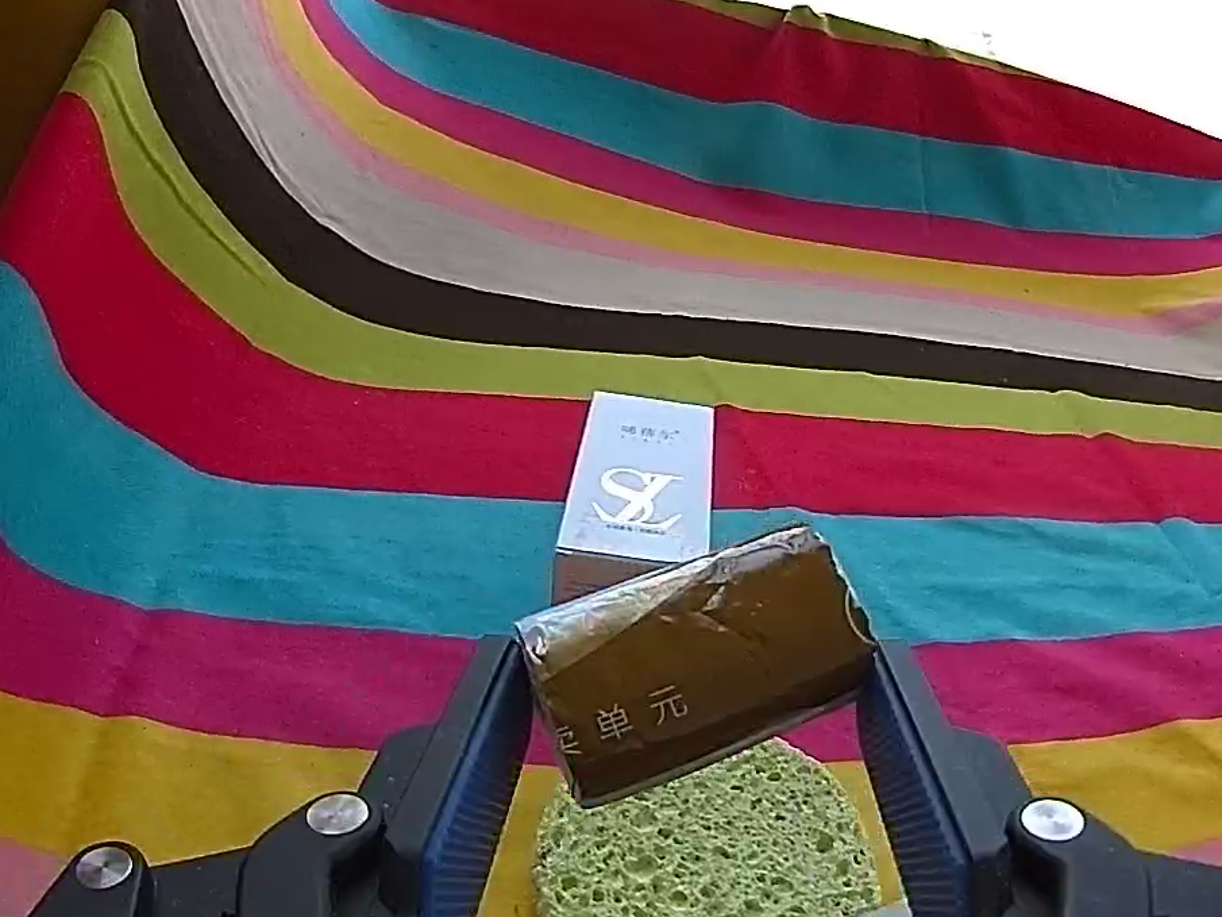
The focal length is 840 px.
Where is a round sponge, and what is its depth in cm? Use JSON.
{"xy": [708, 897], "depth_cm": 16.2}
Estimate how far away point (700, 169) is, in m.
0.55
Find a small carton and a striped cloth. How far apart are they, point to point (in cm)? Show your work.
Small carton: pixel (640, 482), depth ≈ 24.1 cm
Striped cloth: pixel (1121, 415), depth ≈ 40.7 cm
Gap across the image ≈ 24.8 cm
Depth gap = 40.7 − 24.1 = 16.6 cm
Straight-line distance = √(gap across the image² + depth gap²) = √(24.8² + 16.6²) = 29.8 cm
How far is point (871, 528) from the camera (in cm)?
29.7
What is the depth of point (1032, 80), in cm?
57.5
